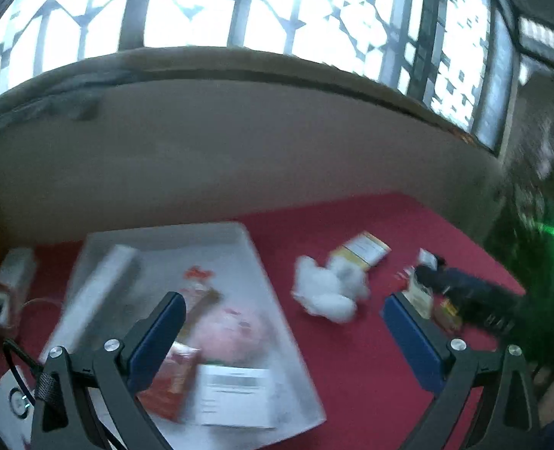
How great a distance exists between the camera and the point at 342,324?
283 mm

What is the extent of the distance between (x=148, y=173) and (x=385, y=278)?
42.6cm

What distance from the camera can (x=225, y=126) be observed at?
1.146 ft

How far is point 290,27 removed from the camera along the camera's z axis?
0.474 m

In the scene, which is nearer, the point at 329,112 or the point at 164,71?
the point at 164,71

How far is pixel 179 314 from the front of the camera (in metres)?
0.099

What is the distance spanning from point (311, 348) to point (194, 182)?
310 mm

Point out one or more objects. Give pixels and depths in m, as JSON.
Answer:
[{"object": "white tray", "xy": [249, 251], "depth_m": 0.326}, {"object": "white plush toy", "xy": [327, 289], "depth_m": 0.277}, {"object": "red cloth", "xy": [345, 369], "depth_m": 0.228}]

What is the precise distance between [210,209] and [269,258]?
0.144 metres

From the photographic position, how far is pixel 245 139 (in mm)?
379

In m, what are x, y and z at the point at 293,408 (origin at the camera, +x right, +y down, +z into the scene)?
(0.015, 0.187, 0.186)

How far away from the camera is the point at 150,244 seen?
332 millimetres

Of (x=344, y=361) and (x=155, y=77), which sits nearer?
(x=344, y=361)

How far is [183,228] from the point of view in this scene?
0.343 meters

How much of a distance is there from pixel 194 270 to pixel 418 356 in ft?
1.015

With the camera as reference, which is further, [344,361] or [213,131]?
[213,131]

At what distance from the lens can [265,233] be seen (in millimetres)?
423

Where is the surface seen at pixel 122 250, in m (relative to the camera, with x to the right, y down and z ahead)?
(-0.181, 0.030, 0.232)
